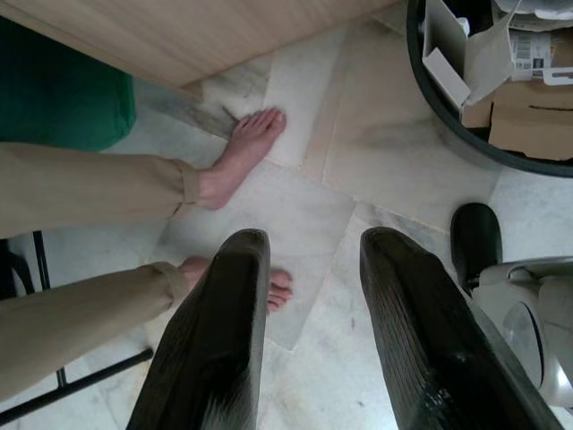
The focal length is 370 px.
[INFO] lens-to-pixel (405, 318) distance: 65 mm.
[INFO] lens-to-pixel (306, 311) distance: 686 mm.
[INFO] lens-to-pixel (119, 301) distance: 548 mm.
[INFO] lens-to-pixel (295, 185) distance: 691 mm.
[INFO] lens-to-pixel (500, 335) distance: 61 mm.
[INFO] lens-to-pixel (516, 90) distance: 390 mm.
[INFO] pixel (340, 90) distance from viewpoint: 654 mm.
